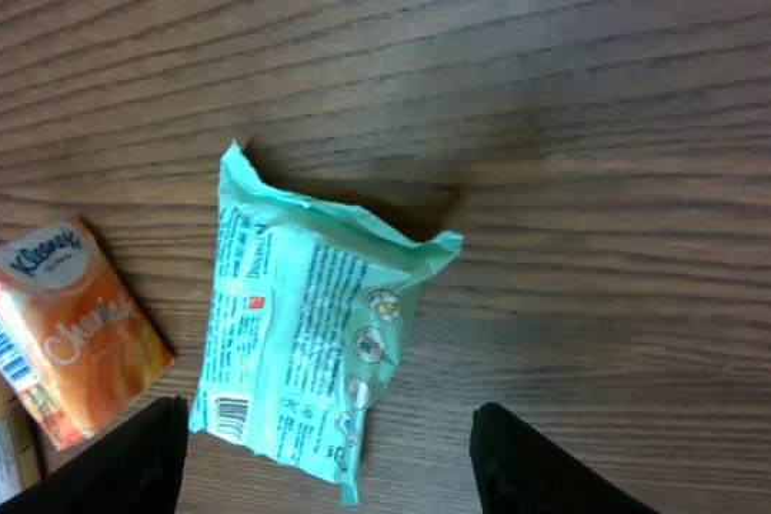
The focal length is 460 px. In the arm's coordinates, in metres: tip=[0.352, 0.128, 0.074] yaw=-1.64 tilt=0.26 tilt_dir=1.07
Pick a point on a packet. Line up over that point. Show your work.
Packet: at (37, 294)
Going straight down, the gripper lands at: (372, 312)
Error right in the image ≈ -0.114 m
Error up in the image ≈ -0.001 m
Image right, in the arm's axes = (cos(yaw), sin(yaw)) = (cos(-1.64), sin(-1.64)) = (-0.069, -0.998)
Image up, in the arm's axes = (-sin(yaw), cos(yaw)) = (0.998, -0.069)
Move = error right × image right + error up × image up = -0.114 × (-0.069, -0.998) + (-0.001) × (0.998, -0.069) = (0.007, 0.114) m
Target = tip + move = (0.352, 0.128) + (0.007, 0.114) = (0.359, 0.242) m
Distance to move = √(0.007² + 0.114²) = 0.114 m
Lined up already (within 0.02 m)? 0.114 ≥ 0.02, so no
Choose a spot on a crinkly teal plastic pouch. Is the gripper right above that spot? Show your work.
Crinkly teal plastic pouch: at (320, 273)
Going straight down, the gripper lands at: (372, 312)
Error right in the image ≈ -0.016 m
Error up in the image ≈ 0.012 m
Image right, in the arm's axes = (cos(yaw), sin(yaw)) = (cos(-1.64), sin(-1.64)) = (-0.069, -0.998)
Image up, in the arm's axes = (-sin(yaw), cos(yaw)) = (0.998, -0.069)
Move = error right × image right + error up × image up = -0.016 × (-0.069, -0.998) + 0.012 × (0.998, -0.069) = (0.013, 0.015) m
Target = tip + move = (0.352, 0.128) + (0.013, 0.015) = (0.365, 0.143) m
Distance to move = √(0.013² + 0.015²) = 0.01985 m
Lined up (within 0.02 m)? 0.01985 < 0.02, so yes
